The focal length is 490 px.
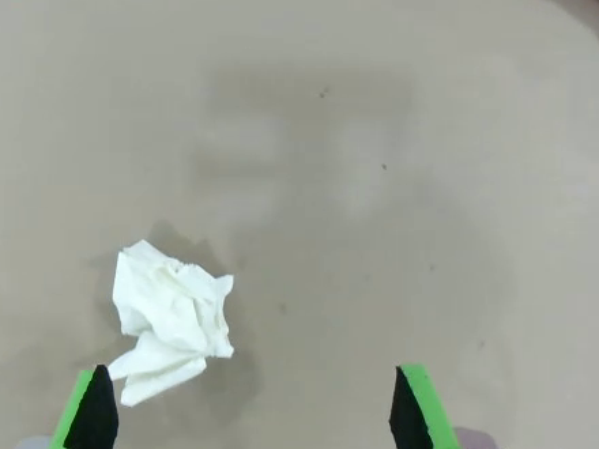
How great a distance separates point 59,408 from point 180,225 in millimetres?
108

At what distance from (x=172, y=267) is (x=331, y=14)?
11.7cm

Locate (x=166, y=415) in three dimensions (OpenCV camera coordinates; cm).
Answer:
(-5.8, 8.5, 20.3)

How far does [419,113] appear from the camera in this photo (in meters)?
0.193

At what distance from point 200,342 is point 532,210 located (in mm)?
148

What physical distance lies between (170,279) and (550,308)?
0.541 feet

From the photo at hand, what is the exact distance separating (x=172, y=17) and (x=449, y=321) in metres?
0.172

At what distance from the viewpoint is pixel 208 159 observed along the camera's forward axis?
192 millimetres

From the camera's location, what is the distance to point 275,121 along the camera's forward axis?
0.628 ft

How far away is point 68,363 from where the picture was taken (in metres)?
0.199

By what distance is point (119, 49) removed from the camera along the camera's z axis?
18.6 cm

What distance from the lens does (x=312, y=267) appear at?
19.8cm

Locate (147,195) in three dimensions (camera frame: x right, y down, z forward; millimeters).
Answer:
(-61, -12, 193)

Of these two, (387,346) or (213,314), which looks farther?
(387,346)

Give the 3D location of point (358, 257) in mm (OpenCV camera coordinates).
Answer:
(24, 13, 198)

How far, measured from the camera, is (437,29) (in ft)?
0.622

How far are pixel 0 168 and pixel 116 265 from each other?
0.228 ft

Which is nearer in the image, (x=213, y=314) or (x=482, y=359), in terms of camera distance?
(x=213, y=314)

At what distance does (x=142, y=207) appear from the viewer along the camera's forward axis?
19.3cm

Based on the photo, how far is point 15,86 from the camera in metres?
0.185
